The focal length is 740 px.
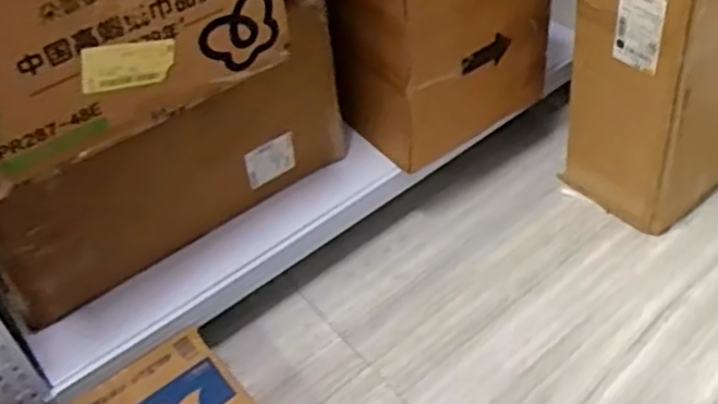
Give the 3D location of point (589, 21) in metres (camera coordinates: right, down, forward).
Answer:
(0.374, -0.291, 1.153)

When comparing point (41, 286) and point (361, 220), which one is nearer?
point (41, 286)

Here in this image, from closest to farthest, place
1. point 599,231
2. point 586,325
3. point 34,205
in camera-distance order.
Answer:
point 34,205 < point 586,325 < point 599,231

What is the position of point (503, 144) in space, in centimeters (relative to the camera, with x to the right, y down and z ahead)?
(30.4, -12.1, 152.6)

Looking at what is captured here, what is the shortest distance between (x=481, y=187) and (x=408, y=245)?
23.4 centimetres

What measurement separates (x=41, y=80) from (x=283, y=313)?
2.033 ft

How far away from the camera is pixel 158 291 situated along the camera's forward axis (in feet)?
3.787

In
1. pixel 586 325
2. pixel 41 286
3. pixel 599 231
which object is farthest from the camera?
pixel 599 231

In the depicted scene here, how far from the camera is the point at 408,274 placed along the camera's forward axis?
1.300 metres

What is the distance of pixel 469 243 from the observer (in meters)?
1.355

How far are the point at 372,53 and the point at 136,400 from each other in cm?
59.3

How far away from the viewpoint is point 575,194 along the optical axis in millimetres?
1453

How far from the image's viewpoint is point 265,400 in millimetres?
1154

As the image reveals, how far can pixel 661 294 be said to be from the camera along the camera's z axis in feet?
4.035

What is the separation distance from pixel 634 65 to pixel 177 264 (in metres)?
0.776

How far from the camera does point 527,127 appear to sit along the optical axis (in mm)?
1526

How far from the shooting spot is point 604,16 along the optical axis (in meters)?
1.124

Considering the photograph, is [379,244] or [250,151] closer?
[250,151]

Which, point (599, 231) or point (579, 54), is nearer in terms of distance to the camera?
point (579, 54)

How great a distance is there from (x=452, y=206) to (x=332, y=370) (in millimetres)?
419

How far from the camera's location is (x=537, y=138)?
154.0 centimetres

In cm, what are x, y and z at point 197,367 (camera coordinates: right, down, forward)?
(-22.6, 23.2, 109.8)

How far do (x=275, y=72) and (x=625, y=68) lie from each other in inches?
21.68
